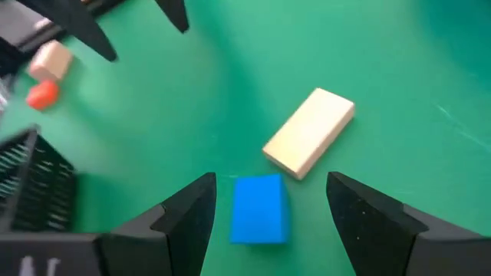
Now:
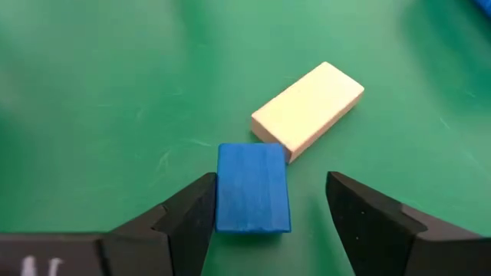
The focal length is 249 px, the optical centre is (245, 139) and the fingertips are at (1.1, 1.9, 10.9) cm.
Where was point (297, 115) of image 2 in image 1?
[297, 141]
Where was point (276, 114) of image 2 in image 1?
[280, 144]
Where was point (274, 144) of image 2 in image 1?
[274, 174]
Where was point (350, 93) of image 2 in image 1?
[340, 110]
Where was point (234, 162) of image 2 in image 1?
[245, 192]
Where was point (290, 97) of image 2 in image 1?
[290, 127]
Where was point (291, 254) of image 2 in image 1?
[306, 255]
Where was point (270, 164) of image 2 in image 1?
[270, 191]
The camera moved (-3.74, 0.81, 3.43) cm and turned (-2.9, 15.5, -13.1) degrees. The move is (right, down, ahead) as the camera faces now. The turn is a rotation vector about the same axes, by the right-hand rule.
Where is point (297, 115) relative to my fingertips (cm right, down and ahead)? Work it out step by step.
Match in image 1: (297, 141)
Lens distortion: small
With the camera's turn undone = (297, 141) rotated by (2.9, -15.5, 13.1) degrees = (229, 132)
Parallax in x = 229 - 297 = -68 px
Pixels from centre = 229 - 245 = -16 px
Depth = (focal length * move right - pixels from centre * move ahead) / parallax = (249 * (-3.74) - (-16) * 3.43) / (-68) = (-931.26 - (-54.88)) / (-68) = -876.38 / (-68) = 12.9 cm
Right of the camera = (x - centre x) * depth / focal length = (297 - 245) * 12.9 / 249 = 2.7 cm
Down from the camera = (y - centre y) * depth / focal length = (115 - 139) * 12.9 / 249 = -1.2 cm
From the fingertips = (right, down, depth) - fingertips = (2.7, -1.2, 12.9) - (1.1, 1.9, 10.9) = (1.6, -3.1, 2.0) cm
Between the fingers? no
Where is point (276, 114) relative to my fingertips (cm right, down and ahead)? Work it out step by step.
Match in image 1: (280, 144)
Lens distortion: small
With the camera's turn undone = (280, 144) rotated by (2.9, -15.5, 13.1) degrees = (212, 132)
Parallax in x = 212 - 276 = -64 px
Pixels from centre = 212 - 245 = -33 px
Depth = (focal length * move right - pixels from centre * move ahead) / parallax = (249 * (-3.74) - (-33) * 3.43) / (-64) = (-931.26 - (-113.19)) / (-64) = -818.07 / (-64) = 12.8 cm
Right of the camera = (x - centre x) * depth / focal length = (276 - 245) * 12.8 / 249 = 1.6 cm
Down from the camera = (y - centre y) * depth / focal length = (114 - 139) * 12.8 / 249 = -1.3 cm
From the fingertips = (right, down, depth) - fingertips = (1.6, -1.3, 12.8) - (1.1, 1.9, 10.9) = (0.5, -3.2, 1.9) cm
Between the fingers? no
